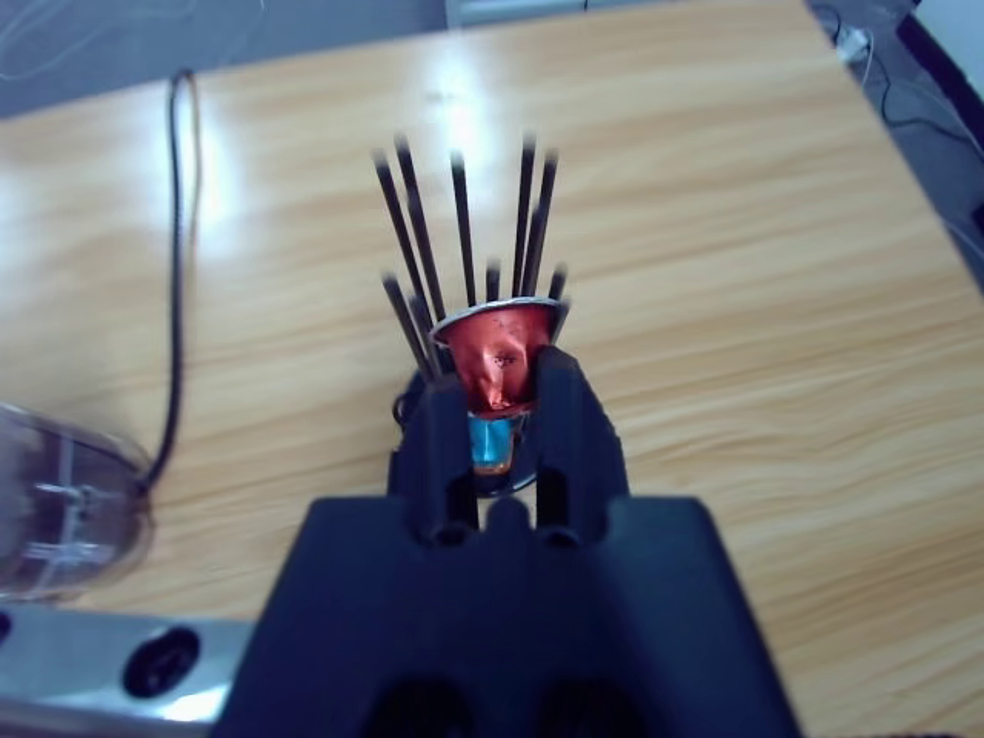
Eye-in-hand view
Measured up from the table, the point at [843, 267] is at 0.0 centimetres.
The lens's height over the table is 30.0 centimetres.
